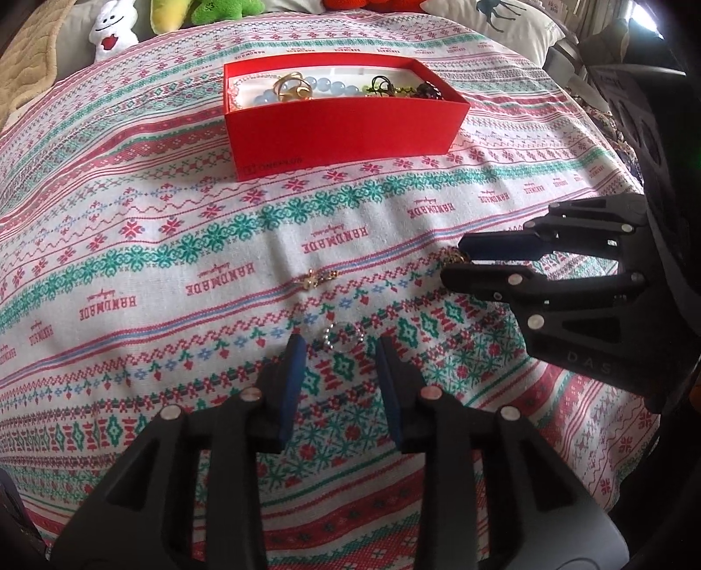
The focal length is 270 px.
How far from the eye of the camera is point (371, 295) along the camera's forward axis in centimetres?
14.0

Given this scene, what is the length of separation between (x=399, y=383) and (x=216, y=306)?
0.316 ft

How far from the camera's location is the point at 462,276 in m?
0.133

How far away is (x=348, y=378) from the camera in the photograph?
118 mm

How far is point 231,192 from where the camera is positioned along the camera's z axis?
16.3 centimetres

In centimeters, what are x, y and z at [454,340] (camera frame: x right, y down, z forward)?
(6.2, 3.3, 13.2)

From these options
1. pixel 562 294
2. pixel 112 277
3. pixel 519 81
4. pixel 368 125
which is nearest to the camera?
pixel 562 294

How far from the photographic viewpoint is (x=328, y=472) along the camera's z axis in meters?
0.090

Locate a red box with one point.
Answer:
(345, 131)

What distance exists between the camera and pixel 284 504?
0.079 meters

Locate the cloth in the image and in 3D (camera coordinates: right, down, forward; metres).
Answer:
(131,245), at (-0.123, -0.019, 0.124)

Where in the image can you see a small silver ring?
(344, 337)

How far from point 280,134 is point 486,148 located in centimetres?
20.3

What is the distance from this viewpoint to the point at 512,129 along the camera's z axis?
0.866 feet

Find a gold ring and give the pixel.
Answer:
[453,259]

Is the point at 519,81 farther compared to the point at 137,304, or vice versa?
the point at 519,81

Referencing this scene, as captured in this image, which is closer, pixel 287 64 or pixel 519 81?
pixel 287 64

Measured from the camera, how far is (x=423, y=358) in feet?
0.410

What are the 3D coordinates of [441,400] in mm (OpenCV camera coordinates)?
(31, 37, 72)

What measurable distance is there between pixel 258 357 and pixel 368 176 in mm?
137

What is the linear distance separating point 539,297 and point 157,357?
17.6 cm
